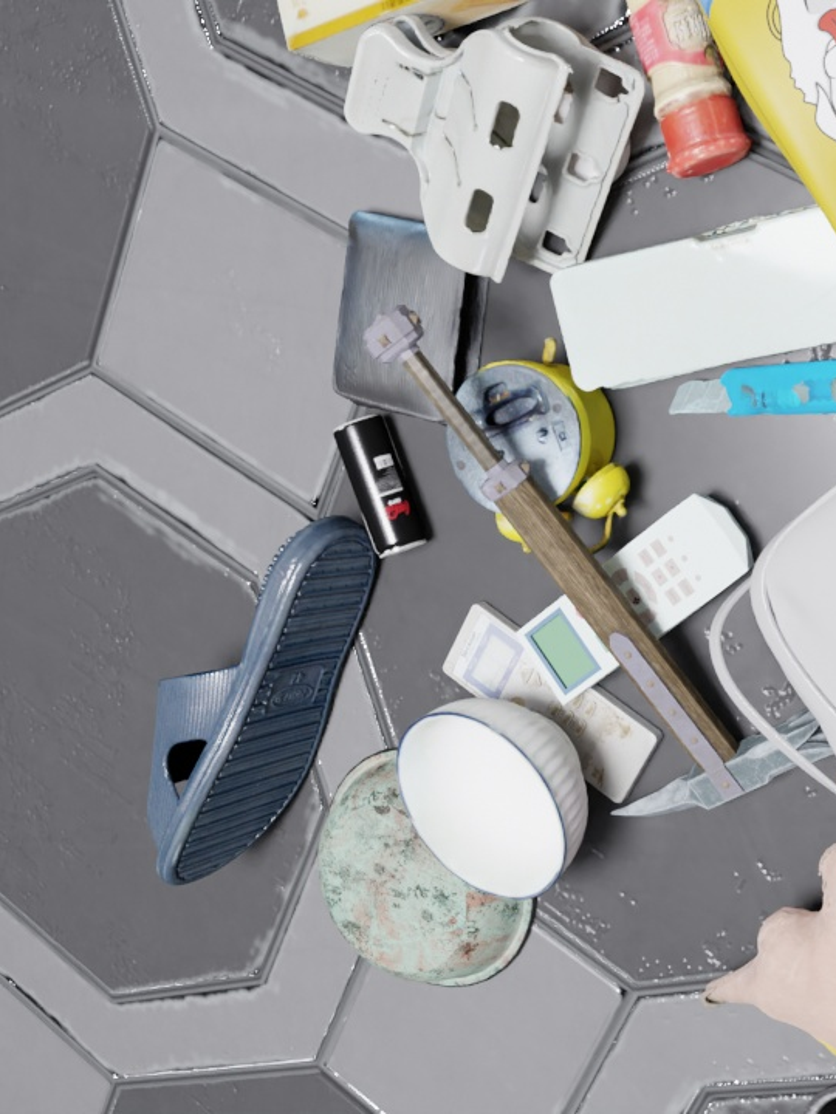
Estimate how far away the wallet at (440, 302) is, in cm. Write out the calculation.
Edge pixels: (415, 219), (392, 414)
Real span across the line of sight ≈ 11.3 cm
Apparent span = √((415 − 392)² + (414 − 219)²) = 196 px
Focal length ≈ 1420 px
Depth = focal length × real span / apparent span = 1420 × 11.3 / 196 = 81.9 cm
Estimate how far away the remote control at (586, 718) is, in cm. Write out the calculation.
Edge pixels: (457, 633), (642, 770)
Real span across the line of sight ≈ 13.3 cm
Apparent span = √((642 − 457)² + (770 − 633)²) = 230 px
Depth = focal length × real span / apparent span = 1420 × 13.3 / 230 = 82.1 cm
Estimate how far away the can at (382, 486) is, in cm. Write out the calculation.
Edge pixels: (357, 418), (406, 551)
Real span across the line of sight ≈ 8.4 cm
Apparent span = √((406 − 357)² + (551 − 418)²) = 142 px
Depth = focal length × real span / apparent span = 1420 × 8.4 / 142 = 84.0 cm
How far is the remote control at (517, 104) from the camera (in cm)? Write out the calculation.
Edge pixels: (415, 111), (639, 111)
Real span across the line of sight ≈ 12.1 cm
Apparent span = 639 − 415 = 224 px
Depth = focal length × real span / apparent span = 1420 × 12.1 / 224 = 76.7 cm
